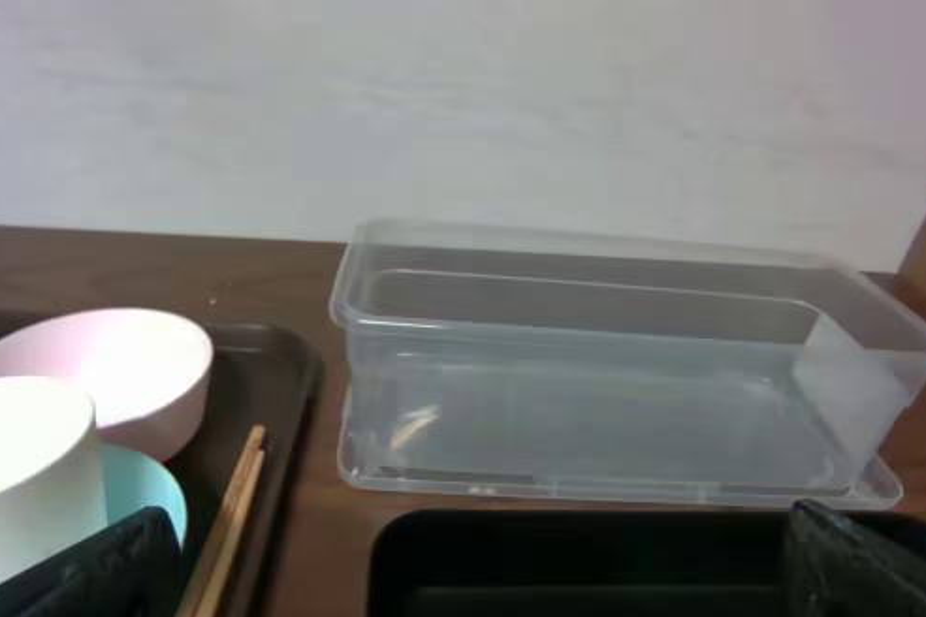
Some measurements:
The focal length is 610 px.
- To reach the black bin at pixel column 625, row 584 from the image centre, should the gripper move away from or towards the image's right edge?
A: towards
B: away from
- A
- Is the tub at pixel column 603, row 377 more or less of a hazard to an arm working on the right side of the view than to one on the left?
A: less
B: more
- B
